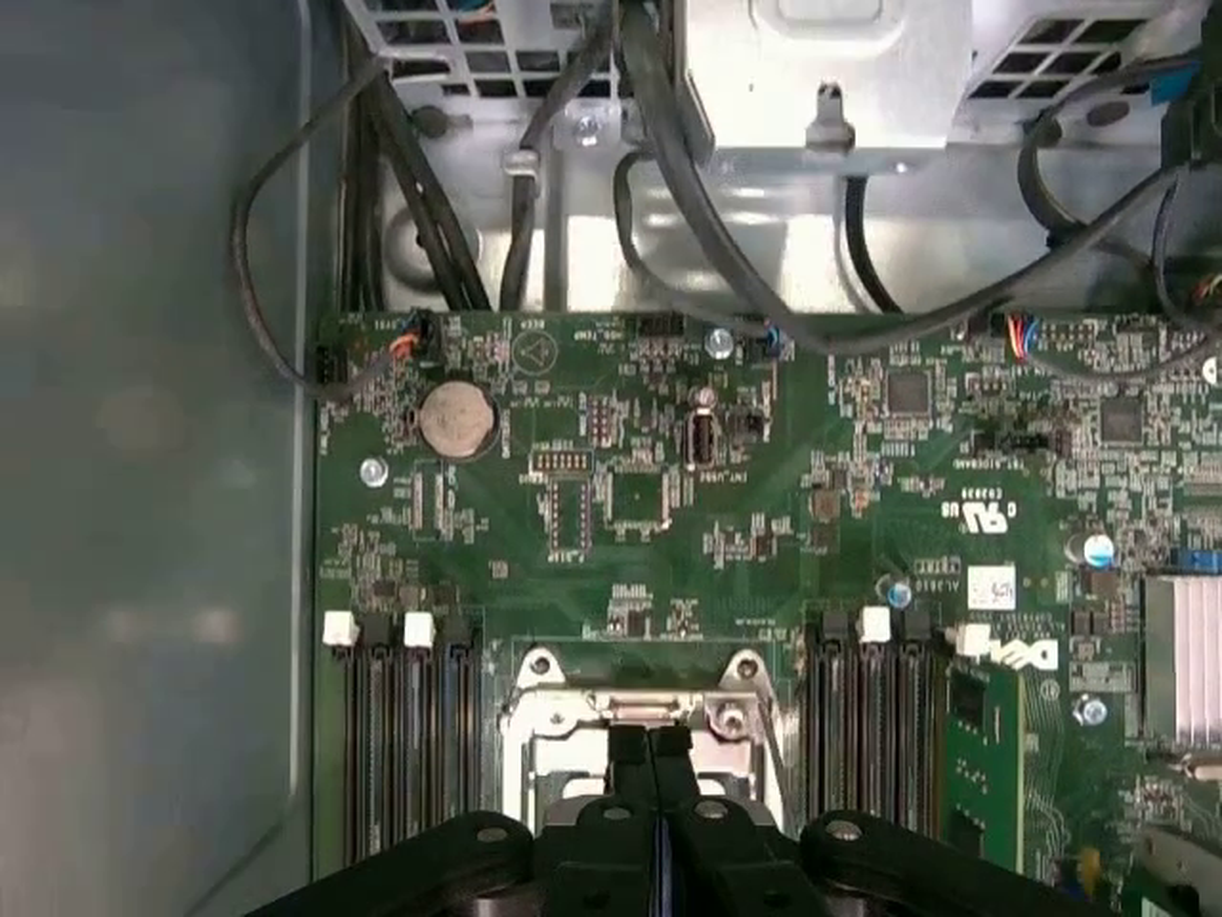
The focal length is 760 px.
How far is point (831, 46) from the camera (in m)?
0.13
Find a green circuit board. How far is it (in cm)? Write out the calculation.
Pixel: (596, 488)
Opposite edges: (318, 586), (1142, 617)
Size in the image = sqrt((1142 - 318)^2 + (617 - 586)^2) = 825 px
True size ≈ 22.5 cm
Distance from the camera = focal length * true size / size in the image = 760 * 22.5 / 825 = 20.7 cm
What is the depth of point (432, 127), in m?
0.22
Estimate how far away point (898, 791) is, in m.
0.20
